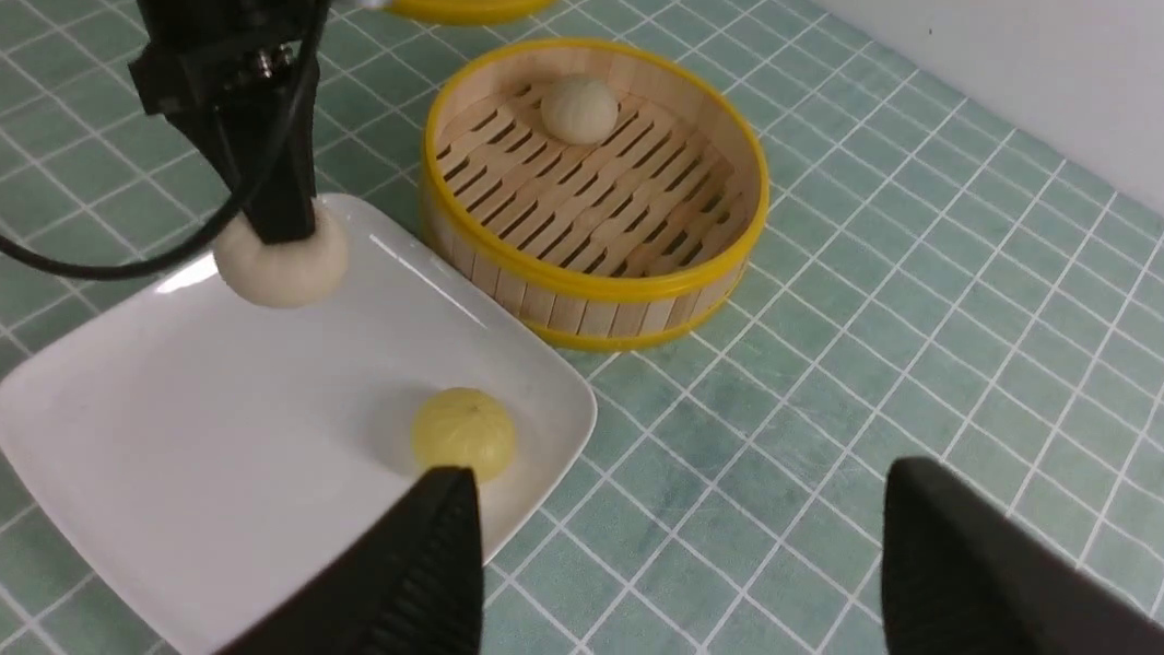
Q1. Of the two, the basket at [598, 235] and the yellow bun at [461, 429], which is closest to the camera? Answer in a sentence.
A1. The closer one is the yellow bun.

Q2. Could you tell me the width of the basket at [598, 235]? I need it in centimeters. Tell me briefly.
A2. Close to 22.8 cm.

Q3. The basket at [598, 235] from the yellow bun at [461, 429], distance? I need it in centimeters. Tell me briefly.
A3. Approximately 18.0 cm.

